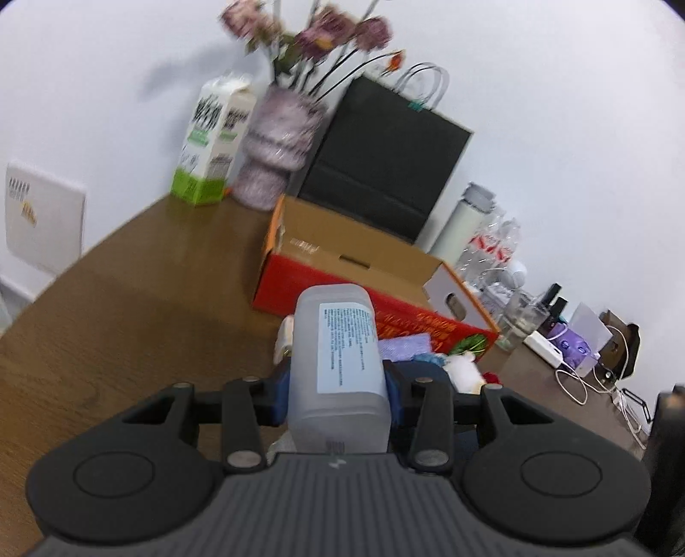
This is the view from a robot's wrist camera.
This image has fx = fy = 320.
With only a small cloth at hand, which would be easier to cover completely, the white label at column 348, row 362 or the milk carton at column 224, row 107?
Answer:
the white label
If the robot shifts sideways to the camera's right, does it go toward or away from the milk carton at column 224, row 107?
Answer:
away from
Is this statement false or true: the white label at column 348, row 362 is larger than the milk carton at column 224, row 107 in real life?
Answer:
false
